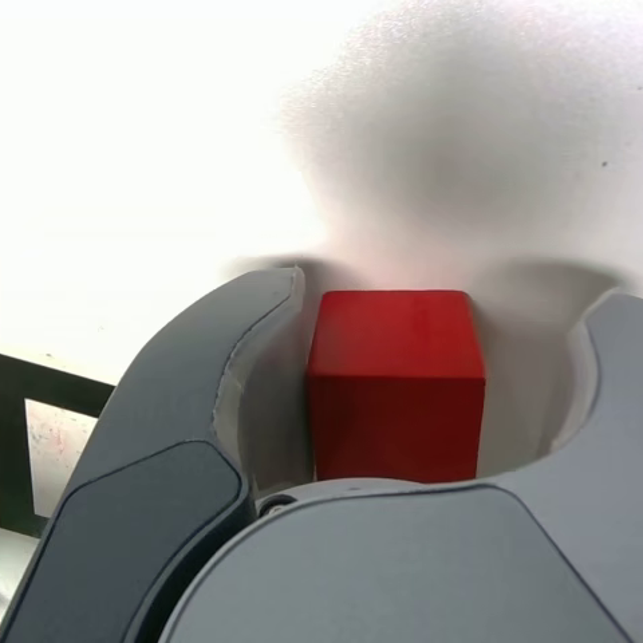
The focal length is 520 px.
[request] Teleop here, how wide is the red cube so I can set the jaws? Roughly is fine.
[reply] 4 cm
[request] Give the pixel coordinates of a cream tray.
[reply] not found
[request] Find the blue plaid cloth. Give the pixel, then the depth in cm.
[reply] no blue plaid cloth in view
